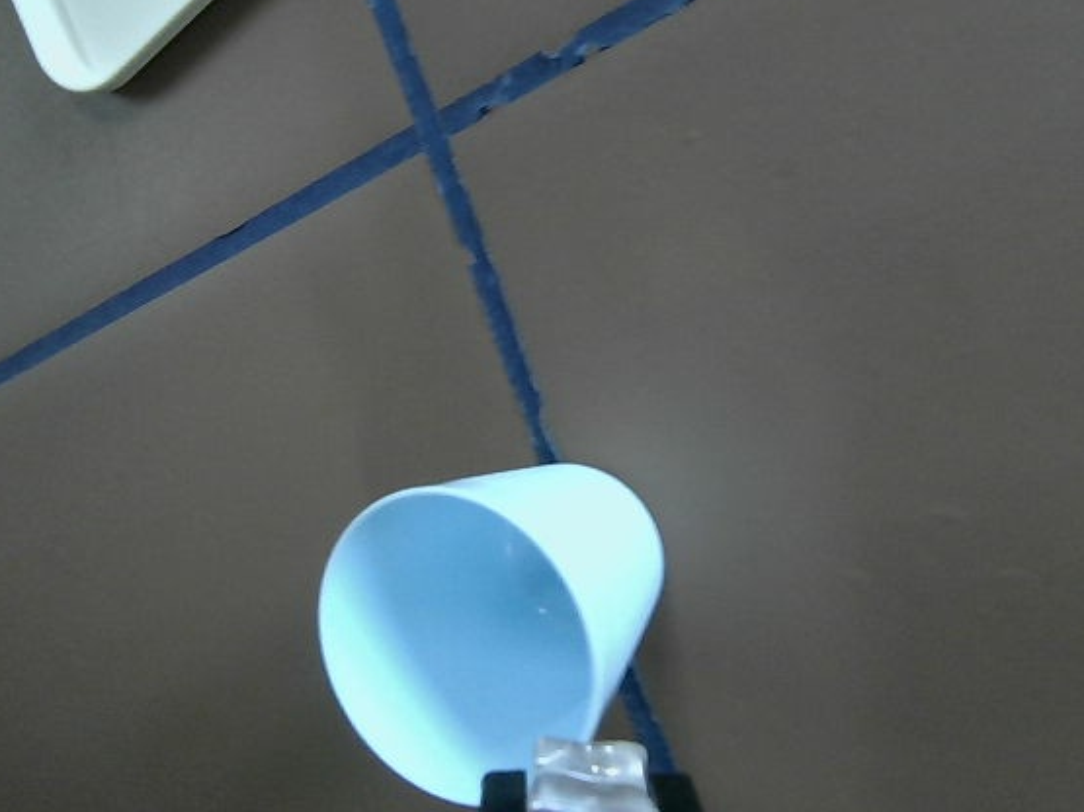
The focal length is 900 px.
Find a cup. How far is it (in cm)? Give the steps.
Location: (489, 602)
Opposite edges: (340, 702), (653, 524)
Apparent size = sqrt((653 - 340)^2 + (702 - 524)^2) = 360 px
Real size ≈ 10.2 cm
Distance from the camera = focal length * real size / apparent size = 900 * 10.2 / 360 = 25.5 cm
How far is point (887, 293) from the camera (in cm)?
24.4
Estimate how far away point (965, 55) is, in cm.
23.1
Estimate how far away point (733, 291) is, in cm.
26.3
